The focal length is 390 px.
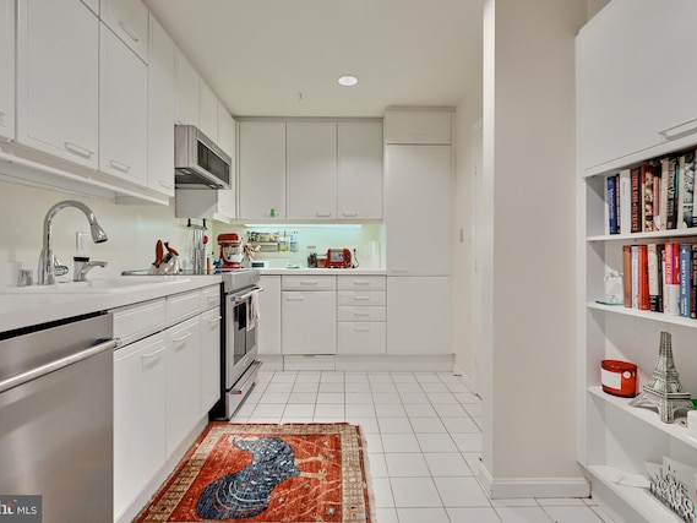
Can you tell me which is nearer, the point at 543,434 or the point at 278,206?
the point at 543,434

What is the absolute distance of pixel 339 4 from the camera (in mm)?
2198

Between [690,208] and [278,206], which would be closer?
[690,208]

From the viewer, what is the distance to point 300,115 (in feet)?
12.8

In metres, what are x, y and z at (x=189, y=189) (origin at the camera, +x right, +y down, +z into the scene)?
(-1.30, -0.59, 3.19)

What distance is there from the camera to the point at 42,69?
1.41 m

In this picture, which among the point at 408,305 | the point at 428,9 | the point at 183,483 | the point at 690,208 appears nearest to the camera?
the point at 690,208

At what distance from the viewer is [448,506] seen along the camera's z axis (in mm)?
1666

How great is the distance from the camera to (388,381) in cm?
340

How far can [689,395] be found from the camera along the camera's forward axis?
4.40 ft

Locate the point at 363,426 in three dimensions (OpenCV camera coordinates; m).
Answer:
(0.09, 1.03, 2.43)

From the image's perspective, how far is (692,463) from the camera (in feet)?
4.62

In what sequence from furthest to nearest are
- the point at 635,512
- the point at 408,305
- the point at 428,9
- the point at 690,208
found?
the point at 408,305 > the point at 428,9 > the point at 635,512 > the point at 690,208

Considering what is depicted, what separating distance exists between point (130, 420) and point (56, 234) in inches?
40.3

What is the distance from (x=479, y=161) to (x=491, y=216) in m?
1.47

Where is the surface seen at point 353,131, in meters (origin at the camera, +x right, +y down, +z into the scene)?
(0.05, -1.31, 3.94)

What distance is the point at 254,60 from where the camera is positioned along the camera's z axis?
280 centimetres

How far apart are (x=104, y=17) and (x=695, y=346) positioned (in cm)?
276

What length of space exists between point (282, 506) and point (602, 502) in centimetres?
137

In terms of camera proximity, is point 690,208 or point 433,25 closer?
point 690,208

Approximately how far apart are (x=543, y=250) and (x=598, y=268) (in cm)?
23

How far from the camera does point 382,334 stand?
368 cm

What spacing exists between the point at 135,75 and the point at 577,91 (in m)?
2.16
